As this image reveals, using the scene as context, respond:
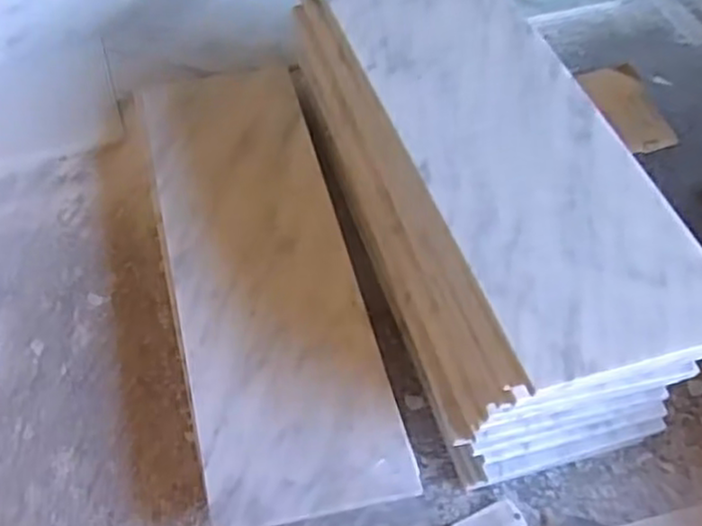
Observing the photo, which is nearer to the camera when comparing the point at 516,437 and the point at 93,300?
the point at 516,437

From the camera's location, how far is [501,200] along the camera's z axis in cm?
50.9

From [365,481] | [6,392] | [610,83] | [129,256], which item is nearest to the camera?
[365,481]

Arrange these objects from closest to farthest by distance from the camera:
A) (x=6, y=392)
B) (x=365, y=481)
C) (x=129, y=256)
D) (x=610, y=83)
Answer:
(x=365, y=481), (x=6, y=392), (x=129, y=256), (x=610, y=83)

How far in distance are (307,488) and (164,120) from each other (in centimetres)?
39.5

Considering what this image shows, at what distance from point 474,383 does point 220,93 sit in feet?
1.357

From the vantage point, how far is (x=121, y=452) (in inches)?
21.92

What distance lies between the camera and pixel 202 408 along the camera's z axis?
0.532 metres

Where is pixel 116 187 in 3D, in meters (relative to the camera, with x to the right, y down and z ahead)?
(-0.240, -0.077, 0.715)

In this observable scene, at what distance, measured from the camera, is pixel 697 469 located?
0.596 metres

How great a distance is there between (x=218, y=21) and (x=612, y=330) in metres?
0.597

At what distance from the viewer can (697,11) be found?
0.951 m

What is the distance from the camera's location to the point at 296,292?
1.966 feet

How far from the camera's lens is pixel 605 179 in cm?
52.8

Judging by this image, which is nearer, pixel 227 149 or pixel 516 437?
pixel 516 437

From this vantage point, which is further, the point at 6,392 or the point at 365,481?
the point at 6,392

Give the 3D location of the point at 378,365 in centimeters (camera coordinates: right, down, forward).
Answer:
(2.0, 8.1, 56.7)

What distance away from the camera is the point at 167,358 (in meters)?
0.610

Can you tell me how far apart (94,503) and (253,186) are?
1.024 ft

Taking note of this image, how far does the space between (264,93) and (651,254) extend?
409 millimetres

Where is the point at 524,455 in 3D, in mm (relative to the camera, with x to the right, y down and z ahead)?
(130, 147, 553)

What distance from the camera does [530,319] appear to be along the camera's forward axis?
1.499 ft

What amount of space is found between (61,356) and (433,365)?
32.0cm
